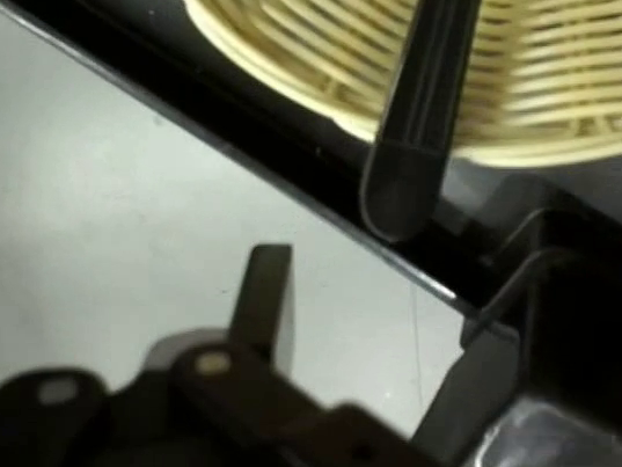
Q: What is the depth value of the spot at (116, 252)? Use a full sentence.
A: The distance between the lens and the spot at (116, 252) is 138.2 cm.
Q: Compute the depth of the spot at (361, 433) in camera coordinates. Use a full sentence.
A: Relative to the camera, the spot at (361, 433) sits at a depth of 9.3 cm.
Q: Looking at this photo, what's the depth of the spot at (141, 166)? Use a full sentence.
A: The camera sees the spot at (141, 166) at a depth of 130.6 cm.
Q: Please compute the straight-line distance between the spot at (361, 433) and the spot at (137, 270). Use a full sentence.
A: The vector from the spot at (361, 433) to the spot at (137, 270) has a length of 132.7 cm.
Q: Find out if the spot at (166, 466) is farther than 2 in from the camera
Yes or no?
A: yes
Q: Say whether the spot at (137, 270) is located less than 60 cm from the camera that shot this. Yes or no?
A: no
